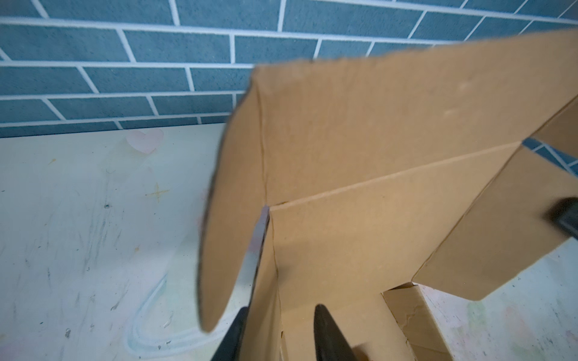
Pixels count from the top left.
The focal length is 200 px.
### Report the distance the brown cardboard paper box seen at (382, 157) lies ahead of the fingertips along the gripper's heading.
roughly 0.012 m

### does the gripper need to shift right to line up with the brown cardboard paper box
yes

